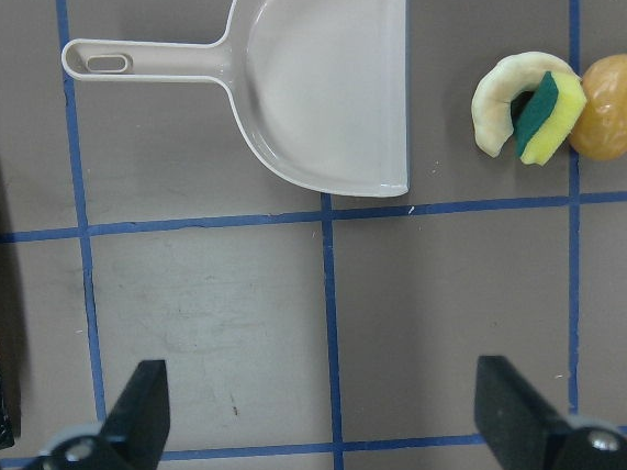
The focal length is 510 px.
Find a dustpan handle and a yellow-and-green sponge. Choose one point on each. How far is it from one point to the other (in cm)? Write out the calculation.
Dustpan handle: pixel (108, 60), depth ≈ 41.0 cm
Yellow-and-green sponge: pixel (545, 123), depth ≈ 43.0 cm
Difference in the image plane ≈ 36.2 cm
Depth difference = 43.0 - 41.0 = 2.0 cm
Distance = √(difference in the image plane² + depth difference²) = √(36.2² + 2.0²) = 36.3 cm
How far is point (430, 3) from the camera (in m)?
0.47
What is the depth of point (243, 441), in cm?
52.2
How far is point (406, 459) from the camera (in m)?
0.52
